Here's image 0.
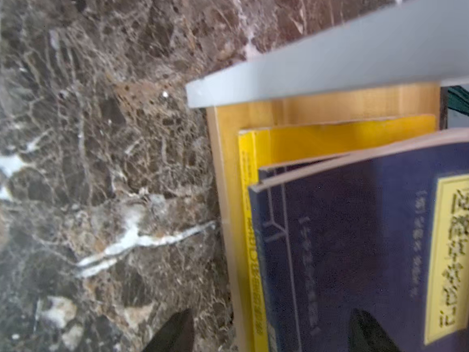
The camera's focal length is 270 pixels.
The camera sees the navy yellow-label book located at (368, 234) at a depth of eleven centimetres.
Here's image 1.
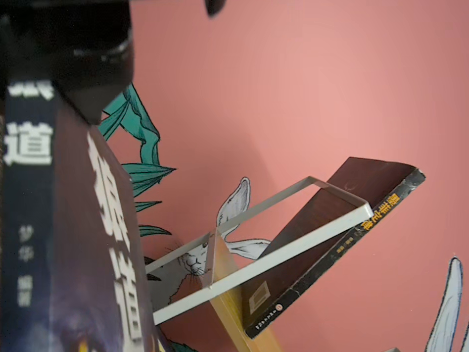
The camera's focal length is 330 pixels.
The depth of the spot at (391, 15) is sixty-one centimetres.
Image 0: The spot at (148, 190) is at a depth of fifteen centimetres.
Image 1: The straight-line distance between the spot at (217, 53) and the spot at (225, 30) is four centimetres.
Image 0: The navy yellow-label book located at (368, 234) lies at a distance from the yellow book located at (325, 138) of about five centimetres.
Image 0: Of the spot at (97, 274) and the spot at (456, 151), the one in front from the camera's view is the spot at (456, 151).
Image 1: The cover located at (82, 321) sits eight centimetres from the camera.
